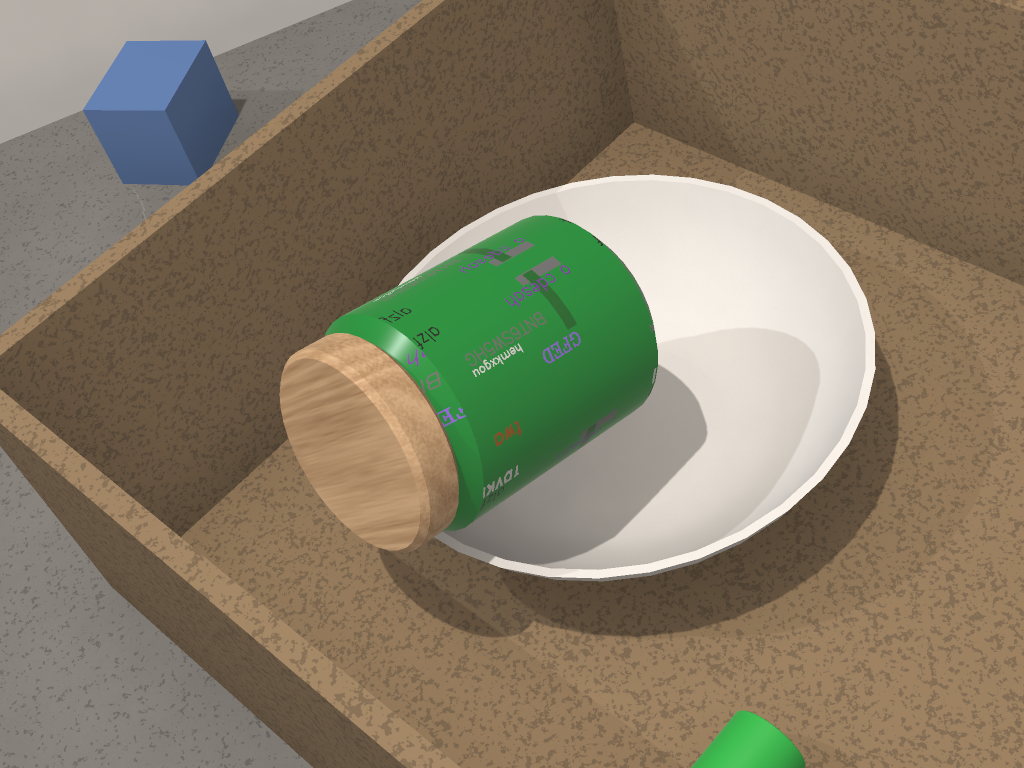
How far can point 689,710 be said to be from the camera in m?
0.427

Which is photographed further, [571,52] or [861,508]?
[571,52]

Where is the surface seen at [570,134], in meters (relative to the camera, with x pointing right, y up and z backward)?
(0.024, 0.104, -0.578)

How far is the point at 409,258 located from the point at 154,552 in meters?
0.208

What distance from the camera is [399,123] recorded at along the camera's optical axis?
500mm

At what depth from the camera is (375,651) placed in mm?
463

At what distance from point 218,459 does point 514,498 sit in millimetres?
111

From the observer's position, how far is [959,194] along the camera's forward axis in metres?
0.498

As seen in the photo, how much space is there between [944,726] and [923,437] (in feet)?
0.348

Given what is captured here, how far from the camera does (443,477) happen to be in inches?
15.30

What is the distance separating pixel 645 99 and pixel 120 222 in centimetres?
24.6

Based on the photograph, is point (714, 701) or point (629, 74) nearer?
point (714, 701)

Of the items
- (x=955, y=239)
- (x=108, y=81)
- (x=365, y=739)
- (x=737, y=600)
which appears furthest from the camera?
(x=108, y=81)

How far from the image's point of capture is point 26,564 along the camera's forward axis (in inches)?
20.48

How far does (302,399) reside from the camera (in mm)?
411

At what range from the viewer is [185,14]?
0.727 metres

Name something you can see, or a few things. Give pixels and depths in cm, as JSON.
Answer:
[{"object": "jar", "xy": [469, 381], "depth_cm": 39.1}]

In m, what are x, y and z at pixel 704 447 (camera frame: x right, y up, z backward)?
(0.067, -0.022, -0.485)
